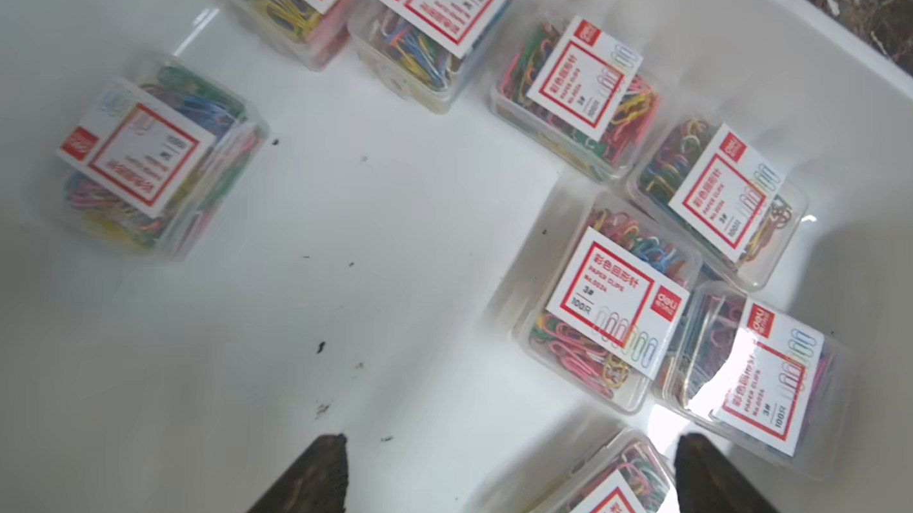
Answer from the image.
lateral move to align with the paper clips located at (612, 297): Right: 4.0 centimeters.
forward reach from the gripper tips to the paper clips located at (612, 297): 7.3 centimeters.
